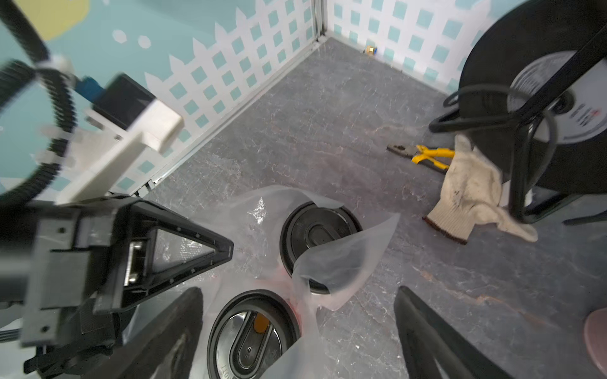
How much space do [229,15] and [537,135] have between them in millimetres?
594

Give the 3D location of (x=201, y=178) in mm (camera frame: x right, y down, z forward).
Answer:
(-222, -12, 488)

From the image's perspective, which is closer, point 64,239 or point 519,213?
point 64,239

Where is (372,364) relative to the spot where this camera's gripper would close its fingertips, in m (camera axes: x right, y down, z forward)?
(0.107, 0.196, 0.215)

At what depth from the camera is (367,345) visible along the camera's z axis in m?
0.320

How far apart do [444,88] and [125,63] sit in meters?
0.677

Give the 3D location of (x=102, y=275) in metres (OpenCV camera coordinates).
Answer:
(-0.119, 0.052, 0.129)

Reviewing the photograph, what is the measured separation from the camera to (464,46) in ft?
1.436

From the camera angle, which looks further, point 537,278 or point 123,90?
point 537,278

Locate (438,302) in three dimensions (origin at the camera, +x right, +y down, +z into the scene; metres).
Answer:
(0.217, 0.172, 0.329)

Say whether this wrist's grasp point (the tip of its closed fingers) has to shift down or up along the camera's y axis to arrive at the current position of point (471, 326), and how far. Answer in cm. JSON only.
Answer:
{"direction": "down", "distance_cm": 14.5}

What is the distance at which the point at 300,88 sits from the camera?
1.827 feet

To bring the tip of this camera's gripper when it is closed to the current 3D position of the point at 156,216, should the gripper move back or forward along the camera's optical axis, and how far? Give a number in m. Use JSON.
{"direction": "forward", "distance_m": 0.053}

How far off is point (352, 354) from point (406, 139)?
1.254 ft

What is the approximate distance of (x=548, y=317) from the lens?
304mm

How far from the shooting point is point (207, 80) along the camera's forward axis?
1.731 feet

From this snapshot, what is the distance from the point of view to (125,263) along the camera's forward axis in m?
0.136

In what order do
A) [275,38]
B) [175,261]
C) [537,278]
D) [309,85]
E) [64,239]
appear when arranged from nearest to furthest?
[64,239]
[175,261]
[537,278]
[309,85]
[275,38]

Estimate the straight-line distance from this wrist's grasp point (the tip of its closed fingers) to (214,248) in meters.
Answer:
0.108

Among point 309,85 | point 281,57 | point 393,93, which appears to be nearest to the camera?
point 393,93

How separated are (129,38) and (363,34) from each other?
0.547 meters

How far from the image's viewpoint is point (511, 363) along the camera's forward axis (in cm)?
29.0

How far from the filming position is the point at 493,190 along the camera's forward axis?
36.6 cm

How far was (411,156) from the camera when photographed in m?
0.423

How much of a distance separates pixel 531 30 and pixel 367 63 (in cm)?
34.6

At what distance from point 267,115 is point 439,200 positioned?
0.411 metres
